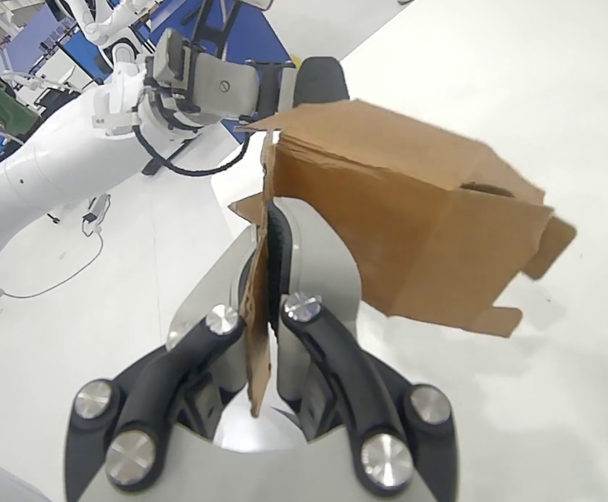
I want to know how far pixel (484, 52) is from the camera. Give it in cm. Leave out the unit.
49.1

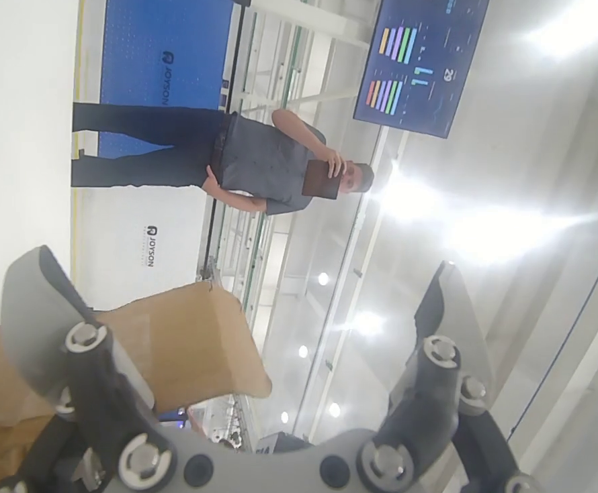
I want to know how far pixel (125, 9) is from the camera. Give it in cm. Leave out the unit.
226.4

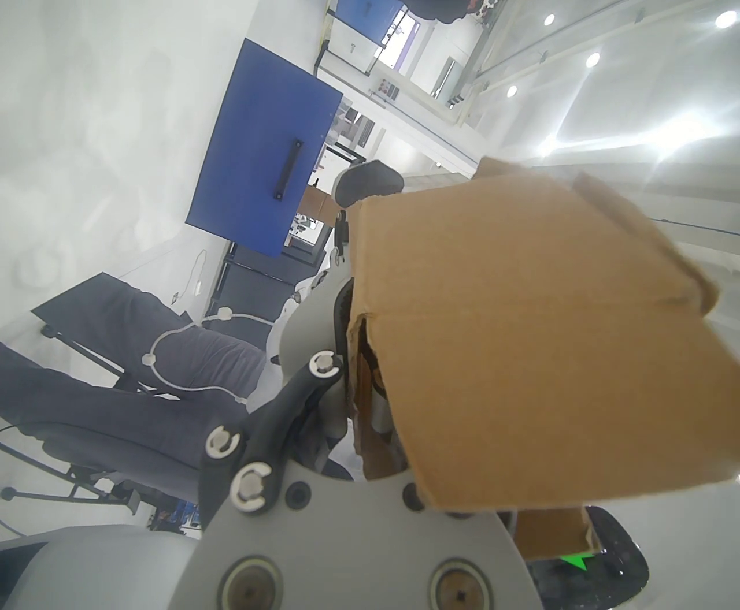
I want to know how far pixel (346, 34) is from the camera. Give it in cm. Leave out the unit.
453.1

